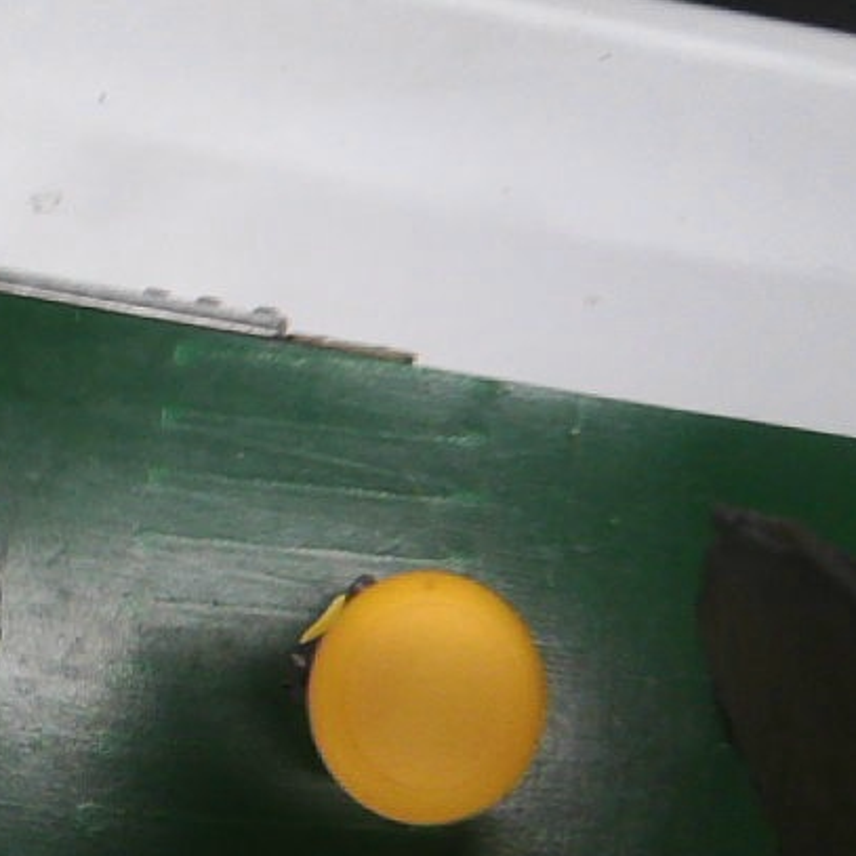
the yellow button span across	38 mm
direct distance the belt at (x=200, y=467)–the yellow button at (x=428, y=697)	100 mm
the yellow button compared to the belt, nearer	the yellow button
